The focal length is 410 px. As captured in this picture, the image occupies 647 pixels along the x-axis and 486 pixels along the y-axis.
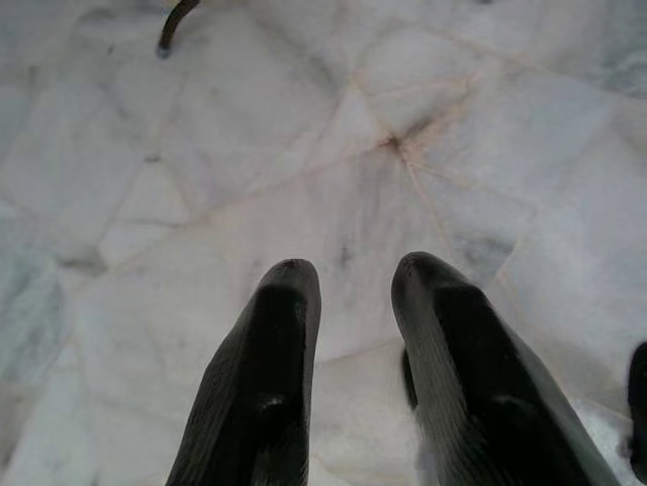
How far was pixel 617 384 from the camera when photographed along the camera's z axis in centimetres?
58.9

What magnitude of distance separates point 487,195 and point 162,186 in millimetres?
609

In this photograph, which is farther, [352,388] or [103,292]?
[103,292]

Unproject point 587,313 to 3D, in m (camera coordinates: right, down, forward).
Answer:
(0.392, 0.104, 0.612)

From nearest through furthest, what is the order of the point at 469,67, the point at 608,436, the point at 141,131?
1. the point at 608,436
2. the point at 469,67
3. the point at 141,131

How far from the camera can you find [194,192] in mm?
791

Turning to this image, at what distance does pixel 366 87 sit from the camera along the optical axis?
0.75 meters

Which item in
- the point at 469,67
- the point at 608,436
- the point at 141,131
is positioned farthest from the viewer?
the point at 141,131

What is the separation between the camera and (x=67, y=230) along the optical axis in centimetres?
83.2

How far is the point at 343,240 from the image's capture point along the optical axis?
2.299ft

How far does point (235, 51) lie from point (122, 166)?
329 mm

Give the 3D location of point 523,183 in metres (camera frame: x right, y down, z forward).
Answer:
(0.318, -0.098, 0.664)

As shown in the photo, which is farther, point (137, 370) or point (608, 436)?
point (137, 370)

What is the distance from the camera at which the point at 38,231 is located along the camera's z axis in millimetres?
843

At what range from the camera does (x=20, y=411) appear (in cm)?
79.4

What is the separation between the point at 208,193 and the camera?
784mm

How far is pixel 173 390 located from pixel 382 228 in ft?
1.54

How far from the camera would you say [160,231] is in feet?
2.60

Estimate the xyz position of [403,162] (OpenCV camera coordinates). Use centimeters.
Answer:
(13.1, -14.1, 70.5)

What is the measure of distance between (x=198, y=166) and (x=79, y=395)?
493 mm

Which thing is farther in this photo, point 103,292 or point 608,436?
point 103,292

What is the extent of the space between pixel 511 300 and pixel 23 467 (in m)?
0.94

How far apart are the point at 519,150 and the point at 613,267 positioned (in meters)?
0.23
